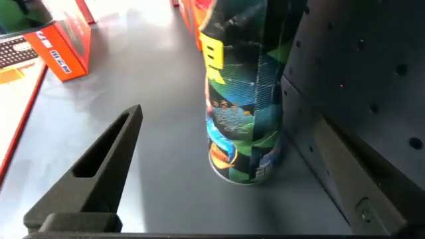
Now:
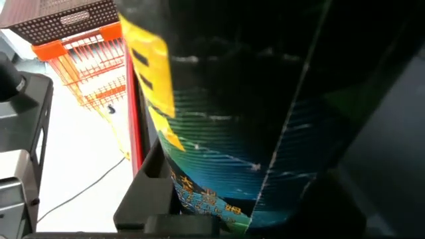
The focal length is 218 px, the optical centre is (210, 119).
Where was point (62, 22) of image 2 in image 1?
[15, 48]
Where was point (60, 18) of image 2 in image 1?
[13, 46]
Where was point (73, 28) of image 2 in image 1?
[29, 55]
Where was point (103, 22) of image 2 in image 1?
hidden
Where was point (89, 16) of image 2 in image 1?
hidden
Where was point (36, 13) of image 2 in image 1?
out of view
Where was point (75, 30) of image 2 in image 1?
[31, 56]
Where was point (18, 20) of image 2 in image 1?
out of view
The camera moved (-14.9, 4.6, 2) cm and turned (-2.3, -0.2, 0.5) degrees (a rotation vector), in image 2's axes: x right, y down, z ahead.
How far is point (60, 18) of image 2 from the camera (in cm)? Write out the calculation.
Match in image 1: (13, 46)
Lens distortion: small
Corrected for the turn = (13, 46) rotated by (2.3, 0.2, -0.5) degrees = (11, 38)
Disparity in x = 11 − 60 = -49 px
Pixels from centre = 11 − 210 = -199 px
Depth = (focal length × move right − pixels from centre × move ahead) ÷ disparity = (218 × (-14.9) − (-199) × 2) ÷ (-49) = (-3248.2 − (-398)) ÷ (-49) = -2850.2 ÷ (-49) = 58.2 cm
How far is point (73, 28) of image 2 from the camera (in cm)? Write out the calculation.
Match in image 1: (29, 55)
Lens distortion: small
Corrected for the turn = (29, 55) rotated by (2.3, 0.2, -0.5) degrees = (27, 47)
Disparity in x = 27 − 73 = -46 px
Pixels from centre = 27 − 210 = -183 px
Depth = (focal length × move right − pixels from centre × move ahead) ÷ disparity = (218 × (-14.9) − (-183) × 2) ÷ (-46) = (-3248.2 − (-366)) ÷ (-46) = -2882.2 ÷ (-46) = 62.7 cm
